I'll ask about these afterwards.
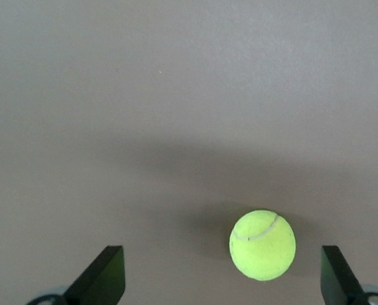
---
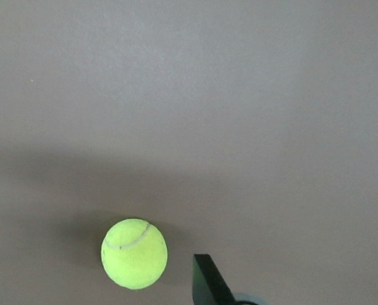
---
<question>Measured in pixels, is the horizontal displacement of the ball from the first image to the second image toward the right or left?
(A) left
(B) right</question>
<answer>(A) left</answer>
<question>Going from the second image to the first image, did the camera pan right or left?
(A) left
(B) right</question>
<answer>(A) left</answer>
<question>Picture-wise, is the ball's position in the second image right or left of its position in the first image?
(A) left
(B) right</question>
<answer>(A) left</answer>
